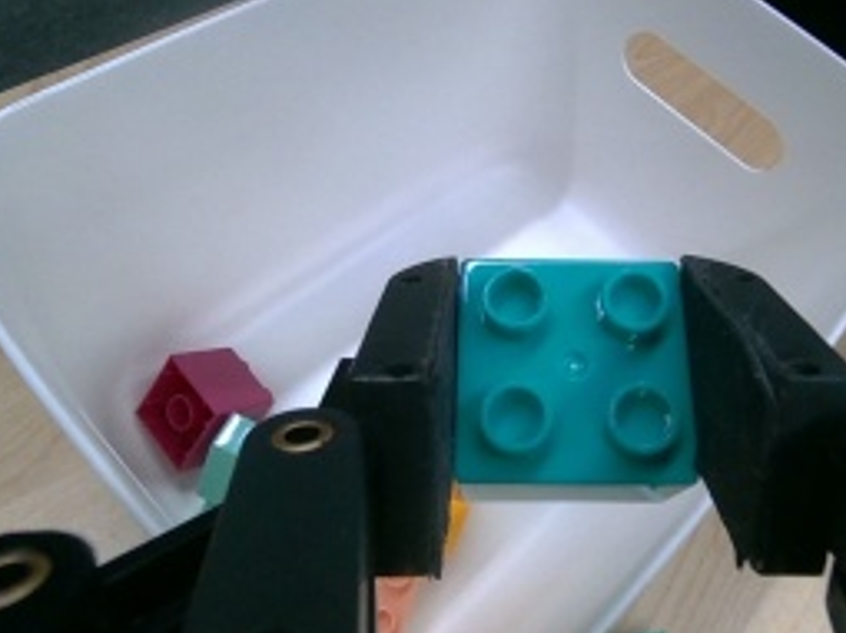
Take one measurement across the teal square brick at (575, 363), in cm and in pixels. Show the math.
Real span ≈ 3.3 cm
Opposite edges: (575, 263), (575, 495)
Span in pixels = 495 - 263 = 232 px
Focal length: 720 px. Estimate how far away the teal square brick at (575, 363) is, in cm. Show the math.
Distance from the camera = focal length * real span / span in pixels = 720 * 3.3 / 232 = 10.2 cm
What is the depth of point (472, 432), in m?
0.096
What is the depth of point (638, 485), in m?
0.094
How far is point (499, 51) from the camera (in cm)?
31.8
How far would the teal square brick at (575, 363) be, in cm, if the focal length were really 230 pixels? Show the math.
Distance from the camera = focal length * real span / span in pixels = 230 * 3.3 / 232 = 3.3 cm
